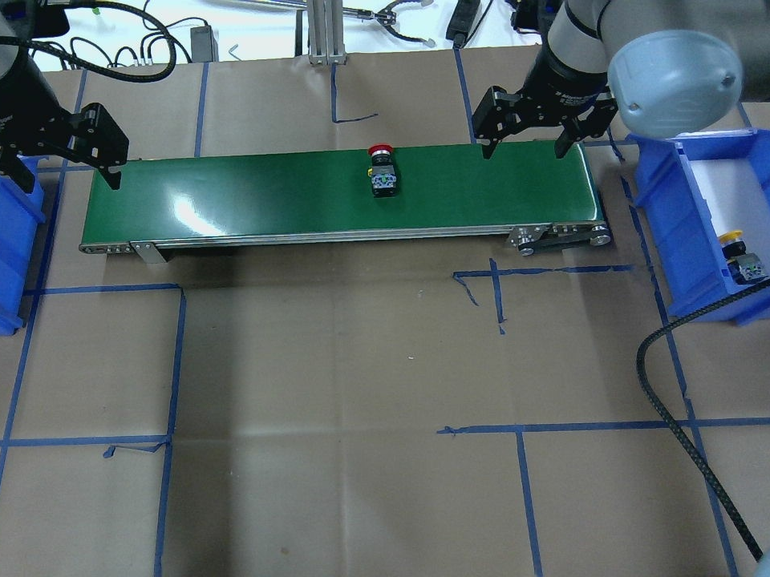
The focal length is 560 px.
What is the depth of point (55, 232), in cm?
94.8
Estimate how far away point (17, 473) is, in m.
0.790
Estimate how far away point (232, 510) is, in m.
0.750
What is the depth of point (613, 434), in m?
0.768
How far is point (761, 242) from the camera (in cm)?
83.8
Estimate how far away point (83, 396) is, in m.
0.827
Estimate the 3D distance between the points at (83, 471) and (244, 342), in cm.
28.4
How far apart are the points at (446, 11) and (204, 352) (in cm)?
90.7
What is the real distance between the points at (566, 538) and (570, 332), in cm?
28.3
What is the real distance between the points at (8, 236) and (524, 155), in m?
0.811
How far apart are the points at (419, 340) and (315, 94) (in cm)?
50.9
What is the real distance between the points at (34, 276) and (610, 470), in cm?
91.0
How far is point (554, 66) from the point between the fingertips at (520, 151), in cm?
16.1
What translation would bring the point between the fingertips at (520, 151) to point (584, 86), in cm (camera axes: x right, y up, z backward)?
0.5, 2.3, 16.1
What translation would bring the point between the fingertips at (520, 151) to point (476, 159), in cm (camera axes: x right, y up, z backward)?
-0.8, 3.0, -17.9
